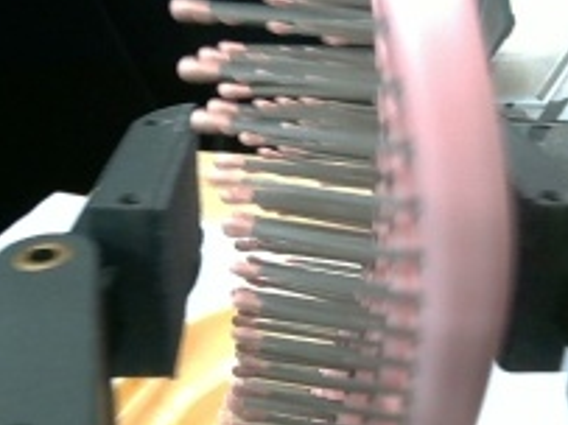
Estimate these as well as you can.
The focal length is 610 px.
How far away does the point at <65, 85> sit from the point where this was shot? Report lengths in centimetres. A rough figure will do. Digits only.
121
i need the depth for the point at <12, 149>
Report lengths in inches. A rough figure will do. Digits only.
45
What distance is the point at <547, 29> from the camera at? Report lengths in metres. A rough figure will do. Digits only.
2.05
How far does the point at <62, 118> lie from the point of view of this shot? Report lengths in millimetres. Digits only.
1218
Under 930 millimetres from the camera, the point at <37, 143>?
No
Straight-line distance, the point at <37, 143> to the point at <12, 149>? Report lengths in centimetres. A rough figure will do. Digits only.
5
